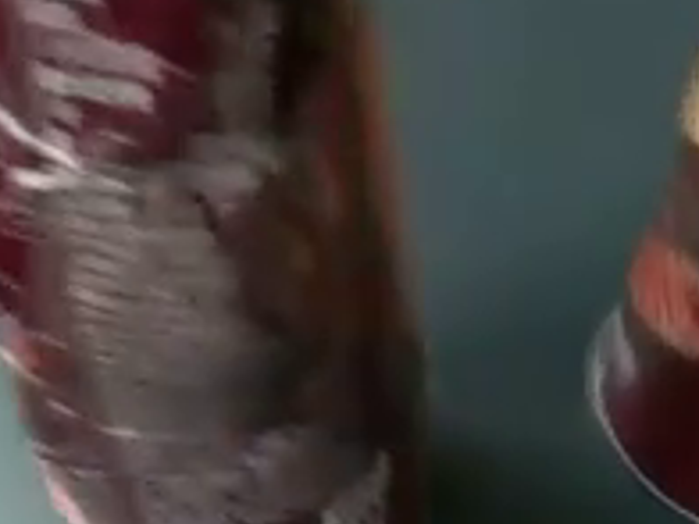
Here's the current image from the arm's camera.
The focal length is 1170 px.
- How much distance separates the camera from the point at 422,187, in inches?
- approximately 11.0 inches
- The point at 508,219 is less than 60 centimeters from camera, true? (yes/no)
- yes
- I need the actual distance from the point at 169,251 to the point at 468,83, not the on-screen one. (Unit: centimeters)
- approximately 20.7 centimeters
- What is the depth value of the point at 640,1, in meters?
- approximately 0.316 meters
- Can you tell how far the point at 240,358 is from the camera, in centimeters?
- approximately 11.8 centimeters
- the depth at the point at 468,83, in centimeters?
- approximately 29.9 centimeters
